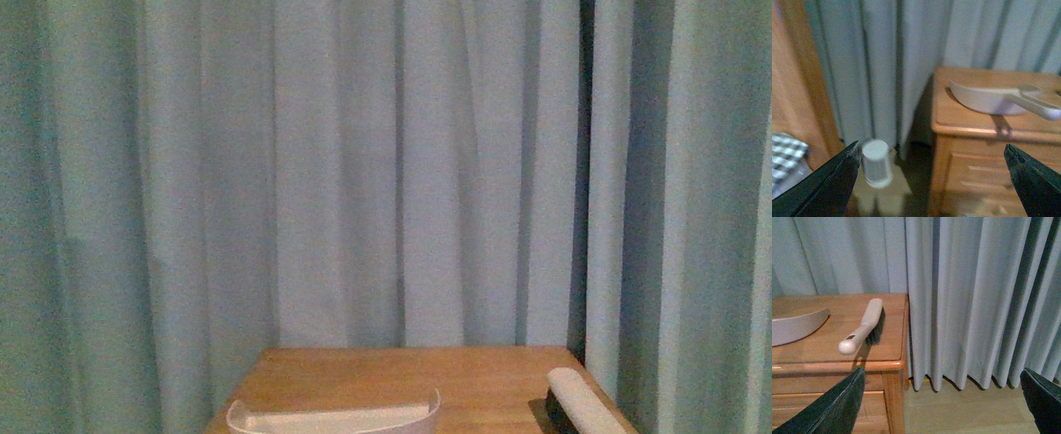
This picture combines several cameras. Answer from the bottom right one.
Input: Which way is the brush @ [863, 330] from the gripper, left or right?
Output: left
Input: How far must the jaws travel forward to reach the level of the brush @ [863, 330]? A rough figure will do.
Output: ~9 inches
